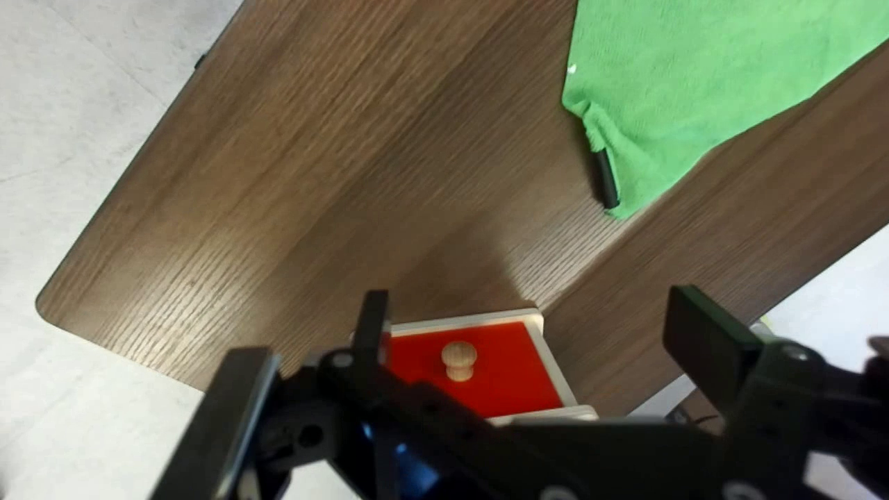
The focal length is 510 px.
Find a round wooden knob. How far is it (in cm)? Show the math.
Location: (458, 353)
Edges: (459, 341), (459, 381)
Span in pixels = 381 - 341 = 40 px
True span: about 2.7 cm
Depth = focal length * true span / span in pixels = 510 * 2.7 / 40 = 34.4 cm
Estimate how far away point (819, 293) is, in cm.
43.7
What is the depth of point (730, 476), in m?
0.07
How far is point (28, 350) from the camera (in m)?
1.21
